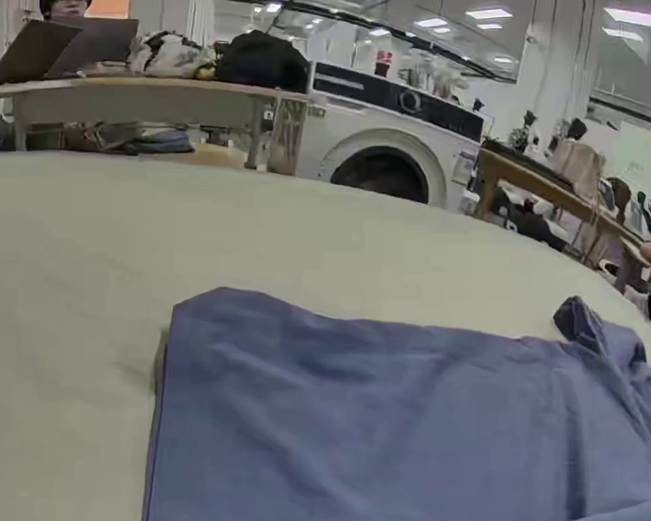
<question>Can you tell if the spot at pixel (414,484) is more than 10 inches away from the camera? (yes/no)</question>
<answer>No</answer>
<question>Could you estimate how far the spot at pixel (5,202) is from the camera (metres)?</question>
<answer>About 0.380 metres</answer>
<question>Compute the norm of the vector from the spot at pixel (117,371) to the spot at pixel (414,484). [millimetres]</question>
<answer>About 168 millimetres</answer>
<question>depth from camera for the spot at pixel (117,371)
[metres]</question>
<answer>About 0.184 metres</answer>
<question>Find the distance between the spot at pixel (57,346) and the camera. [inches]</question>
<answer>About 7.3 inches</answer>
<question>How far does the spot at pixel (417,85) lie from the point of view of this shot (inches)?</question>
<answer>About 49.3 inches</answer>
